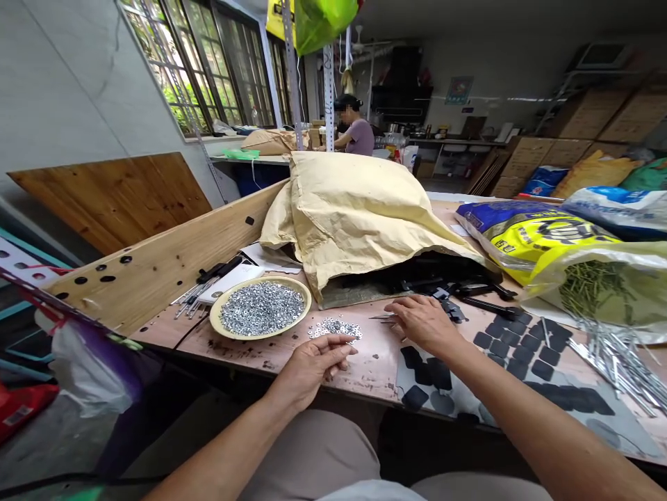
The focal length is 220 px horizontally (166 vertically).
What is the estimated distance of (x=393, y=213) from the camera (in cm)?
57.2

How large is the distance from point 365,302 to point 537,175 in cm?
253.3

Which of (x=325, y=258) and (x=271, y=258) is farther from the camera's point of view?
(x=271, y=258)

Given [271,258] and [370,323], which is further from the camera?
[271,258]

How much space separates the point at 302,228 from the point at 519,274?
0.577 meters

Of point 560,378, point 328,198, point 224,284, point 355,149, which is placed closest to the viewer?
point 560,378

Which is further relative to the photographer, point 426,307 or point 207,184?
point 207,184

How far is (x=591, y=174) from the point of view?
149.8 centimetres

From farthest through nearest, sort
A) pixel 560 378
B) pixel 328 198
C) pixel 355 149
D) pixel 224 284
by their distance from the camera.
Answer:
1. pixel 355 149
2. pixel 328 198
3. pixel 224 284
4. pixel 560 378

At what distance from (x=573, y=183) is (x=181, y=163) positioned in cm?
276.0

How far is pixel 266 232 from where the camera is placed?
60.3 centimetres

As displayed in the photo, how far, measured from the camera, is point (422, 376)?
339 millimetres

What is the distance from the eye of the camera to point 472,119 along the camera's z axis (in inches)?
108.17

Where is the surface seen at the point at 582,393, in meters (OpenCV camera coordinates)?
(0.386, 0.294, 0.310)

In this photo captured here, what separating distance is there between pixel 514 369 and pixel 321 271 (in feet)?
1.343

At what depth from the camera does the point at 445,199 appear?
1.058 meters

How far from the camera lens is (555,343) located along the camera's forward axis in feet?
1.247

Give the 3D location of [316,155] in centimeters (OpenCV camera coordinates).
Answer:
(-5.1, -39.9, 69.4)

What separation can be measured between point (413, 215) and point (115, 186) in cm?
119.8

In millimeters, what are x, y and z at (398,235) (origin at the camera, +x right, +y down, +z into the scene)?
(142, -43, 464)

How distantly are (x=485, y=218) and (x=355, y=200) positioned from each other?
0.443 m

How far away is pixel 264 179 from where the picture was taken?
1.819m

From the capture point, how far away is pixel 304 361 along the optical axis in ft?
0.963
